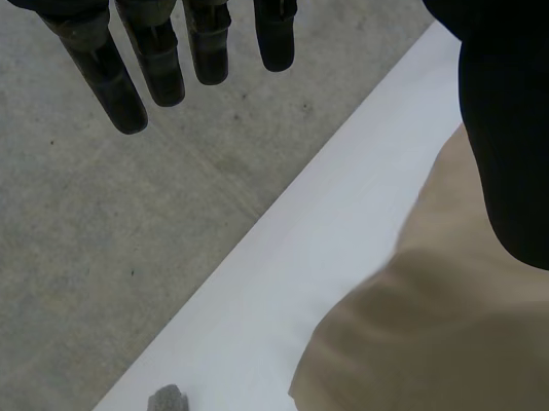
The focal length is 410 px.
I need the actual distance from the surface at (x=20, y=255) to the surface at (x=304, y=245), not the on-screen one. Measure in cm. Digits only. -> 42.2
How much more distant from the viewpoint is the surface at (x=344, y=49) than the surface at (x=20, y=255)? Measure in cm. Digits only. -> 18.8
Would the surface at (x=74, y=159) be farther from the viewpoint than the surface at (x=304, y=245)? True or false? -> true
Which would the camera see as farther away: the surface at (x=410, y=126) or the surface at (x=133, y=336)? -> surface at (x=133, y=336)
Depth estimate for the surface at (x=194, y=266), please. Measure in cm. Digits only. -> 68.8
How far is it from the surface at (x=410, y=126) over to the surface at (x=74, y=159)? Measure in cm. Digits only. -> 48.8
